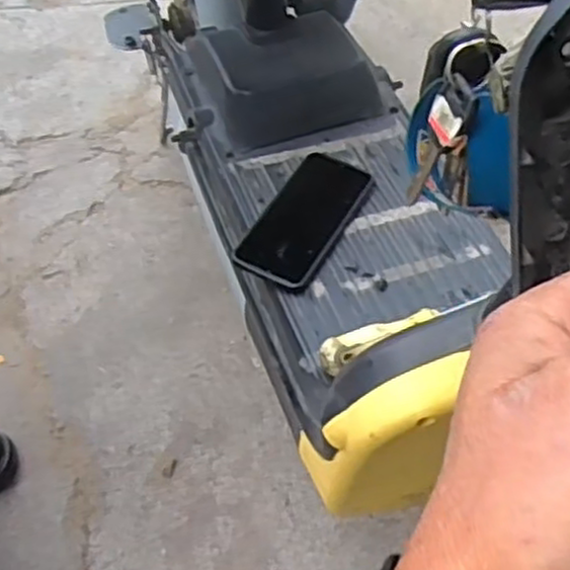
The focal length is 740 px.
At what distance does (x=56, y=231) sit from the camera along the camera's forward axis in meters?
1.138

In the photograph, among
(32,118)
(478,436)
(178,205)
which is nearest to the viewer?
(478,436)

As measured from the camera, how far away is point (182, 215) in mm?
1144

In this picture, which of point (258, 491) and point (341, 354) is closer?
point (341, 354)

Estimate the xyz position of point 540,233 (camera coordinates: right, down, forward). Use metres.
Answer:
(0.106, -0.022, 0.305)

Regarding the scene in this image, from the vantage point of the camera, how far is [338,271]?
0.690m

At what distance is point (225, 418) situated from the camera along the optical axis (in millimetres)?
970

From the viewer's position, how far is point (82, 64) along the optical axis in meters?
1.396

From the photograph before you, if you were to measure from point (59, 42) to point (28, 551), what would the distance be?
974 mm

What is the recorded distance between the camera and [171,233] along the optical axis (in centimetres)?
113.3

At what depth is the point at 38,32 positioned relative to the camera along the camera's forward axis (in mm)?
1464

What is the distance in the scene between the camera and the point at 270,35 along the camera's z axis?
0.820 metres

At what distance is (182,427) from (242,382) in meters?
0.095

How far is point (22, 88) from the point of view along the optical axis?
1.360 metres

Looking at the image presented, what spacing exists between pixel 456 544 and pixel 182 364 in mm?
859

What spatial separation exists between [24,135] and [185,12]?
0.398 m

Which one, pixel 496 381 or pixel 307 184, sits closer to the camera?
pixel 496 381

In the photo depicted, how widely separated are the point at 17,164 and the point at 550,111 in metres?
1.129

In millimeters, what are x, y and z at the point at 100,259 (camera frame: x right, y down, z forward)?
(-276, -39, 1119)

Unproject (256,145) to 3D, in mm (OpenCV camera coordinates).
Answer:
(-31, -152, 797)

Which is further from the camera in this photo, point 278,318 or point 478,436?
point 278,318

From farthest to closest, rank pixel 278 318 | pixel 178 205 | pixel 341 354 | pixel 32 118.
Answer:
pixel 32 118, pixel 178 205, pixel 278 318, pixel 341 354

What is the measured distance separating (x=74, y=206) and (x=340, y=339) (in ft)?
2.297
